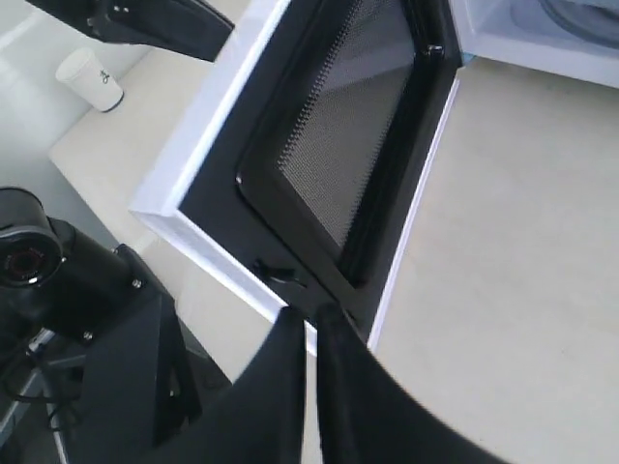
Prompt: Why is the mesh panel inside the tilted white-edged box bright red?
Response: The mesh panel isn't red; it is dark grey, set in a black surround.

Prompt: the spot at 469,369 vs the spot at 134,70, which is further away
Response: The spot at 134,70 lies farther out.

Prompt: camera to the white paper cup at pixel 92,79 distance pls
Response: The depth is 80.9 cm.

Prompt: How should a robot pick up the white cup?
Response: Grip it gently around its sides so it doesn't get crushed.

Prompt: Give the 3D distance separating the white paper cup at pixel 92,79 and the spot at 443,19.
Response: Roughly 60.6 cm in a straight line.

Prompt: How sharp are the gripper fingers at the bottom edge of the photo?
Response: Blurry and out of focus

